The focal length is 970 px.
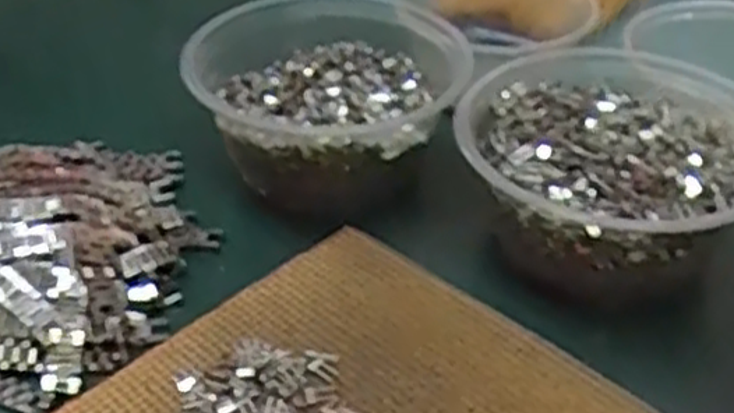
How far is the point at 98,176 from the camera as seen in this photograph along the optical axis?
1.449 ft

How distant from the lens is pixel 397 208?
0.470m

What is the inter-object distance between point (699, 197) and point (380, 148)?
13.5cm

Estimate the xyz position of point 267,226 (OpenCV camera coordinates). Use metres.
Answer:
(-0.048, 0.010, 0.462)

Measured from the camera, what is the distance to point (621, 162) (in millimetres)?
389

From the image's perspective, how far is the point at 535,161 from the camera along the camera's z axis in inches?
16.07

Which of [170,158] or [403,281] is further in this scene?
[170,158]

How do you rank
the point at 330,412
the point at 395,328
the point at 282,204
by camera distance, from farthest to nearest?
the point at 282,204
the point at 395,328
the point at 330,412

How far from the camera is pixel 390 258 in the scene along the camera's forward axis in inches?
16.99

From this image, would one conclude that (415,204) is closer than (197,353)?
No

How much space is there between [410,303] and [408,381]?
4.4 cm

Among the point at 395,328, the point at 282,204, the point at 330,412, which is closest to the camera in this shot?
the point at 330,412

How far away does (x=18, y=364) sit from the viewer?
1.235 ft

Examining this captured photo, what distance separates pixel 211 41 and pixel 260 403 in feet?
0.644

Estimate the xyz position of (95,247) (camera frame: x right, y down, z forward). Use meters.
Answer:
(-0.113, 0.017, 0.401)

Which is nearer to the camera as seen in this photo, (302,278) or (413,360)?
(413,360)

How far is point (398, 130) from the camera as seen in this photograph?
435 millimetres

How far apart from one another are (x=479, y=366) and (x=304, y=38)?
21.7 centimetres

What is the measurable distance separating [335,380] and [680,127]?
7.28 inches

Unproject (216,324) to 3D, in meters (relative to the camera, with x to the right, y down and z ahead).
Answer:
(-0.061, 0.048, 0.392)

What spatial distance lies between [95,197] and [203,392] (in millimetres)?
121

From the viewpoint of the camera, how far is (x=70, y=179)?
436 mm

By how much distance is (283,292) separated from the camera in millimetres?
408
